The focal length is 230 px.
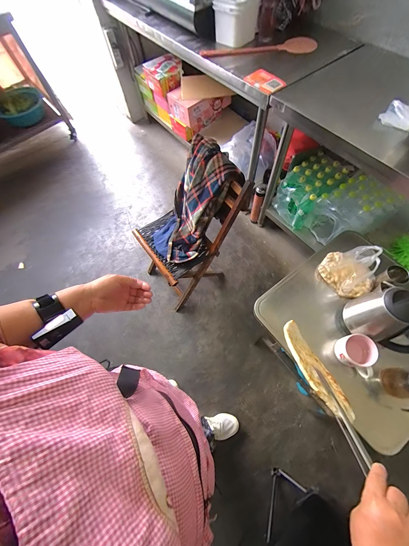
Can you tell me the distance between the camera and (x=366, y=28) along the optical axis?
101.2 centimetres

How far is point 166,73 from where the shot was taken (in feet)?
5.199

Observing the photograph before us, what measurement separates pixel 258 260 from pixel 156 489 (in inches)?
53.88

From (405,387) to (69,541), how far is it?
88.4cm

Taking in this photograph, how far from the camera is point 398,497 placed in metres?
0.308

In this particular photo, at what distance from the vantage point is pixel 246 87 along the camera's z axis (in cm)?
96.5

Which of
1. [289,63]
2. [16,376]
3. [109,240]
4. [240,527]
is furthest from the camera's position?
[109,240]

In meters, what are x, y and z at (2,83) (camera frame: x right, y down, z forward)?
(-1.677, -1.576, 1.871)

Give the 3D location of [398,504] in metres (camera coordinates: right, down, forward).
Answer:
(0.255, 0.306, 0.297)

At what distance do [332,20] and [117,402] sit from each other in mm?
1732

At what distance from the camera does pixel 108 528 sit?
0.564 ft

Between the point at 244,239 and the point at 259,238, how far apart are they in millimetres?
101

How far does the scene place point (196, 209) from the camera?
1001 mm

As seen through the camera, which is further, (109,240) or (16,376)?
(109,240)

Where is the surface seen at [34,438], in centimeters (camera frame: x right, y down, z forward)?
(-13.4, 13.0, 17.7)

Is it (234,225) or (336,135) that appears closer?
(336,135)

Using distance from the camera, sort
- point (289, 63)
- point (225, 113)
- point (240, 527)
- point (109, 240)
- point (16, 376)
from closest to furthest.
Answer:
1. point (16, 376)
2. point (240, 527)
3. point (289, 63)
4. point (109, 240)
5. point (225, 113)

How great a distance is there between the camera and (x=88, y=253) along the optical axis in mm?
1545

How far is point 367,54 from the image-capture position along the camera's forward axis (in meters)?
0.949

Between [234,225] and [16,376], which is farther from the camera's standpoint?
[234,225]

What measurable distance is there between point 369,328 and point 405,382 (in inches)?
6.94

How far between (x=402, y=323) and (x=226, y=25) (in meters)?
1.451

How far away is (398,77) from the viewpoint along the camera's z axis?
987mm
